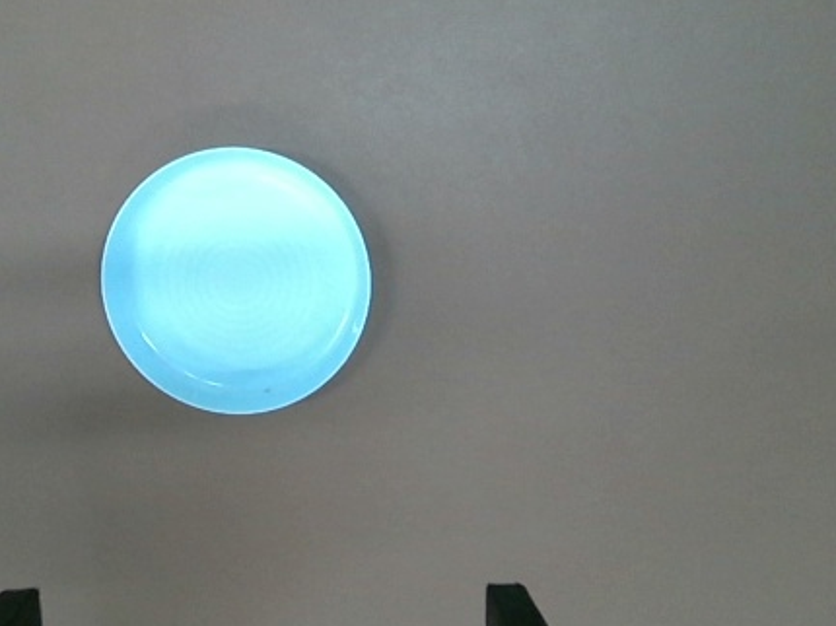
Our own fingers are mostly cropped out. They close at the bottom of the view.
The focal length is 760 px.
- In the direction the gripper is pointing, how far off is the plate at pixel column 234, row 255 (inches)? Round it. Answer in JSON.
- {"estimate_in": 15}
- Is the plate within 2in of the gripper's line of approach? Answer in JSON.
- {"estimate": false}
